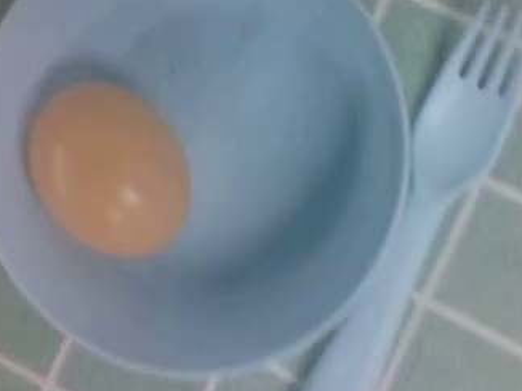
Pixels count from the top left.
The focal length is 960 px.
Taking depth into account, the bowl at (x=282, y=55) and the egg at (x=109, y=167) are 65 mm apart.
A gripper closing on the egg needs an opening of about 42 mm.
